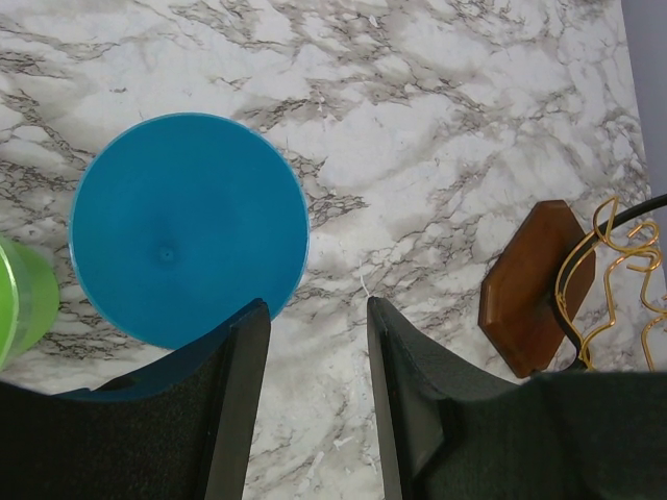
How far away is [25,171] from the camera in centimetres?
25.3

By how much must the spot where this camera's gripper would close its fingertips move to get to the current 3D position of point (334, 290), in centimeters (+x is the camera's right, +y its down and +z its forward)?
(0.4, 1.1, 20.5)

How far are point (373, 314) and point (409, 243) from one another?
0.279 m

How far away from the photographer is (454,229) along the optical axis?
429 mm

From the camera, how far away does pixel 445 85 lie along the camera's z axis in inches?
17.35

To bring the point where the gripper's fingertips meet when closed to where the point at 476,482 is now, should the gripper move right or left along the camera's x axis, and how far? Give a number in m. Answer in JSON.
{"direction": "right", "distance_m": 0.024}

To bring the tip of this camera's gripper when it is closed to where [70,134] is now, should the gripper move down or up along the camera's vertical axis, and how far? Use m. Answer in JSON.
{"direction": "up", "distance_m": 0.098}

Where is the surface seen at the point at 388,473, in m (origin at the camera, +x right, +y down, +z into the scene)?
(0.012, 0.052, 0.097)

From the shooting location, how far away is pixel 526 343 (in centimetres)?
45.0

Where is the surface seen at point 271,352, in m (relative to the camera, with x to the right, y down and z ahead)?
(-0.052, 0.076, 0.322)

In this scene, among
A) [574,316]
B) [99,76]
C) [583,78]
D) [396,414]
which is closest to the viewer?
[396,414]

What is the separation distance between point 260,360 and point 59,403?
0.291ft

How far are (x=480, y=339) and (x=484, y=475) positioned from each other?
16.49 inches

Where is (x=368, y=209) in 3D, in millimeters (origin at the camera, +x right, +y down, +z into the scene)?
(29, -42, 378)

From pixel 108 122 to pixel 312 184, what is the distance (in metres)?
0.157

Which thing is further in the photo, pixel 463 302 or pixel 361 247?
pixel 463 302

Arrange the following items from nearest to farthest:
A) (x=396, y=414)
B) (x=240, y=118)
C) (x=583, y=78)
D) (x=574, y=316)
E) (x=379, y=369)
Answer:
(x=396, y=414) < (x=379, y=369) < (x=240, y=118) < (x=574, y=316) < (x=583, y=78)

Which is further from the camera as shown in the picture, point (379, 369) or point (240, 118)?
point (240, 118)

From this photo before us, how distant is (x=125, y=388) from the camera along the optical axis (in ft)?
0.232

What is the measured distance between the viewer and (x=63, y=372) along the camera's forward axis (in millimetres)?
255

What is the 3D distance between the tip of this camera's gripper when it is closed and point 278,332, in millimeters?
186

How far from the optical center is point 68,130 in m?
0.267

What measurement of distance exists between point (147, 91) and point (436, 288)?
0.305m

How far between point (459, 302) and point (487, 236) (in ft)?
0.279

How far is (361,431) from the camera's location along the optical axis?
356mm

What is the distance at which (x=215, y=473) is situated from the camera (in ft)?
0.261

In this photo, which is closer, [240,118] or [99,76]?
[99,76]
